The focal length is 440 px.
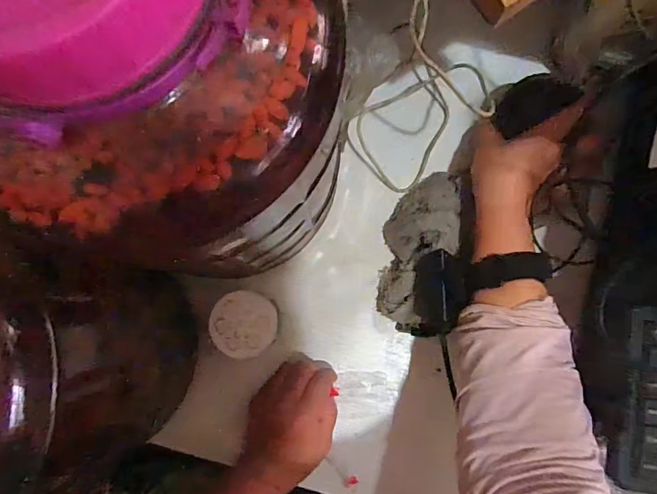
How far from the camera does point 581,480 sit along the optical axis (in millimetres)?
272

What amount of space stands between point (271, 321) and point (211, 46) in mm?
297

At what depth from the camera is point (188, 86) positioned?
192 mm

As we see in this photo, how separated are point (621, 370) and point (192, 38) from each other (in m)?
0.362

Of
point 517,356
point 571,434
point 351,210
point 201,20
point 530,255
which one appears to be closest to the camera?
point 201,20

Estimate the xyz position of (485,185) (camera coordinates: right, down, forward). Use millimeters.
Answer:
(142, -55, 401)

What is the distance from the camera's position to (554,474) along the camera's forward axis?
0.906ft

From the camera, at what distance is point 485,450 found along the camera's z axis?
12.05 inches

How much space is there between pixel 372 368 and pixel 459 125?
274 mm

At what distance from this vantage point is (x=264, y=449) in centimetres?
39.4

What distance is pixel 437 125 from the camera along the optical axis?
0.477 meters

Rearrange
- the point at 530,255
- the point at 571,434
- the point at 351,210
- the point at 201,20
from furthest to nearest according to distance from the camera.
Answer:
the point at 351,210, the point at 530,255, the point at 571,434, the point at 201,20

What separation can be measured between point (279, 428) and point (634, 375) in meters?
0.286

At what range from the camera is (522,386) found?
31.2 cm

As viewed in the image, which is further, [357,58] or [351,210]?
[351,210]

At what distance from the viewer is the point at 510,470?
0.289 metres

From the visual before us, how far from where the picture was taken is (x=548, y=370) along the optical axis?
12.30 inches

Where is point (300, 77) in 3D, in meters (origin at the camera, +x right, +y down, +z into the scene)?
(-0.013, -0.075, 0.197)

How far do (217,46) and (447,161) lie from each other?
349 millimetres

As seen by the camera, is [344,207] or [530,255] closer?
[530,255]

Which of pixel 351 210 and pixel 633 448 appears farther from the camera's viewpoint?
pixel 351 210

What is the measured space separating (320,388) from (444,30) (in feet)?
1.321

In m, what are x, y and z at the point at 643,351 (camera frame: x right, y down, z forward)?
(0.232, 0.077, 0.325)
